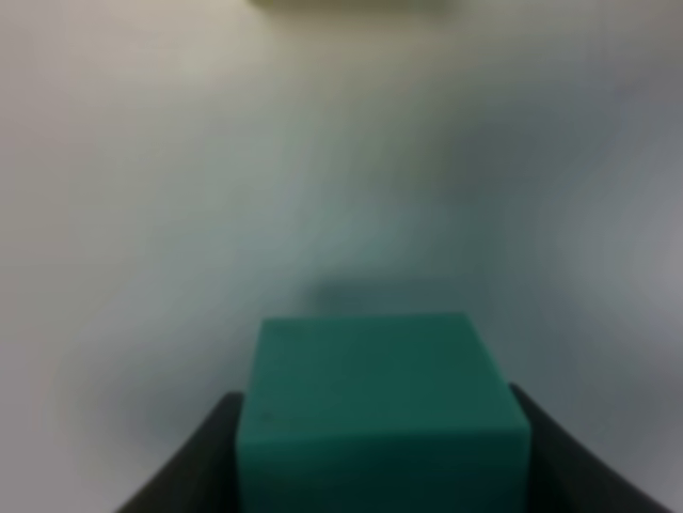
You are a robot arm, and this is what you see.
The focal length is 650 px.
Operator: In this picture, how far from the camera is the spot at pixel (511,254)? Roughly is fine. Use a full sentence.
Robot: Measured from the camera, the spot at pixel (511,254) is 15 cm away.
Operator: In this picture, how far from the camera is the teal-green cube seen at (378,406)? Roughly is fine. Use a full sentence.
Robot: Measured from the camera, the teal-green cube seen at (378,406) is 11 cm away.
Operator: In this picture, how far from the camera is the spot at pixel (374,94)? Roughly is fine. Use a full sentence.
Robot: Measured from the camera, the spot at pixel (374,94) is 14 cm away.
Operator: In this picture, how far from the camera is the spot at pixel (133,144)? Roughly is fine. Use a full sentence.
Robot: Measured from the camera, the spot at pixel (133,144) is 14 cm away.
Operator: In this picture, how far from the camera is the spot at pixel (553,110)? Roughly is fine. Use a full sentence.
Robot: Measured from the camera, the spot at pixel (553,110) is 14 cm away.
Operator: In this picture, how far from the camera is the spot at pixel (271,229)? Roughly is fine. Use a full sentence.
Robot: Measured from the camera, the spot at pixel (271,229) is 15 cm away.
